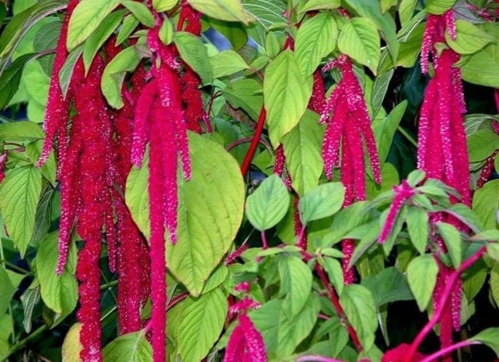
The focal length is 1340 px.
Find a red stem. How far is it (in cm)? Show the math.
Position in the image: (339, 307)
Opposite edges: (316, 263), (360, 351)
Size in pixels = √((360 - 316)² + (351 - 263)²) = 98 px
Physical size ≈ 9.5 cm
Distance = focal length × physical size / size in pixels = 1340 × 9.5 / 98 = 129.9 cm
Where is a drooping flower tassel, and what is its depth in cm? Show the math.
Position in the image: (348, 142)
Opposite edges: (342, 54), (353, 279)
Size in pixels = √((353 - 342)² + (279 - 54)²) = 225 px
Physical size ≈ 21.5 cm
Distance = focal length × physical size / size in pixels = 1340 × 21.5 / 225 = 128.0 cm
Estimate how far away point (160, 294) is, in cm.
123.6
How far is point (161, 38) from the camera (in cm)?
128.4
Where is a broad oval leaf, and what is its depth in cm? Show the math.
Position in the image: (197, 211)
Opposite edges: (188, 290), (204, 139)
Size in pixels = √((204 - 188)² + (290 - 139)²) = 152 px
Physical size ≈ 15.4 cm
Distance = focal length × physical size / size in pixels = 1340 × 15.4 / 152 = 135.8 cm
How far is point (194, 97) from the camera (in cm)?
138.5
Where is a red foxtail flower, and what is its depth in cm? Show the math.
Position in the image: (395, 208)
Opposite edges: (380, 243), (406, 181)
Size in pixels = √((406 - 380)² + (243 - 181)²) = 67 px
Physical size ≈ 5.9 cm
Distance = focal length × physical size / size in pixels = 1340 × 5.9 / 67 = 118.0 cm
